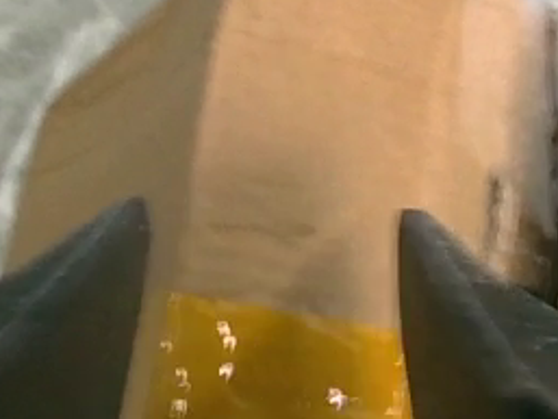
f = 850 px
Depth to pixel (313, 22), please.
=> About 18.7 centimeters
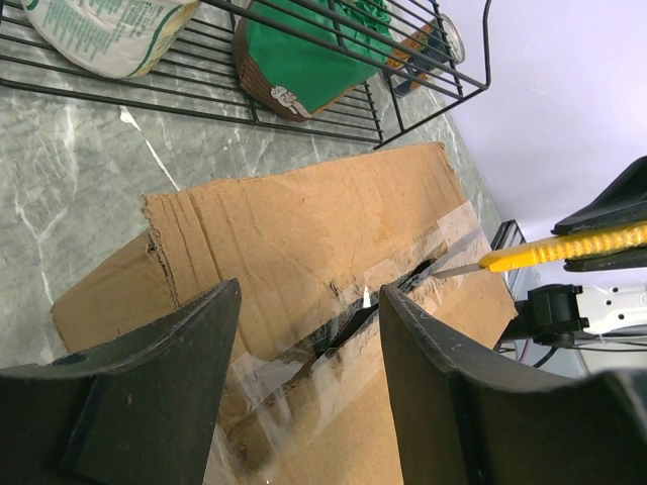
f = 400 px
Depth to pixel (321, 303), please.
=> About 18.5 centimeters
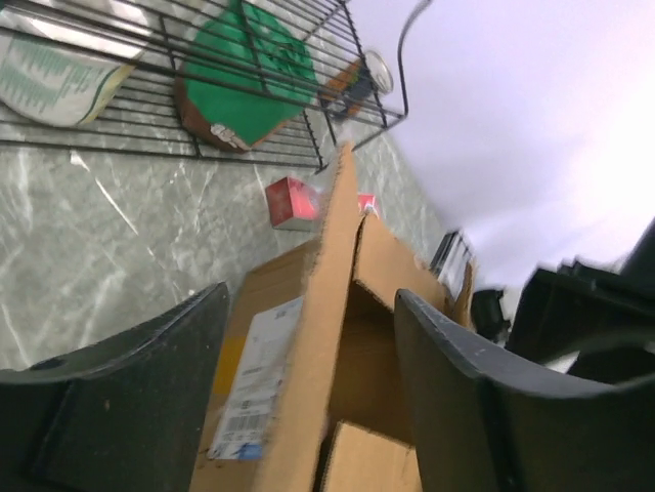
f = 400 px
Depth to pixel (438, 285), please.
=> About 42.6 centimeters
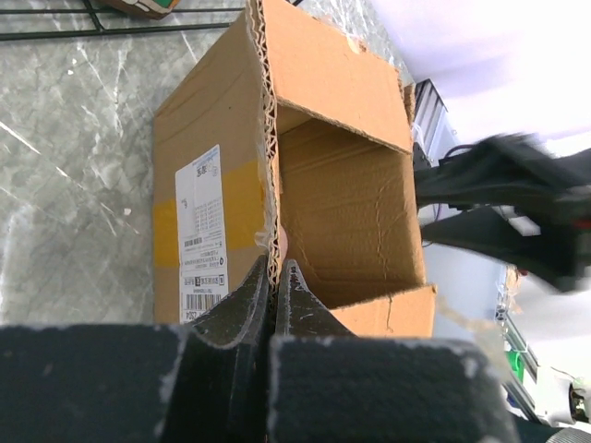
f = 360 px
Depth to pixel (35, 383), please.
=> About 3.1 centimeters
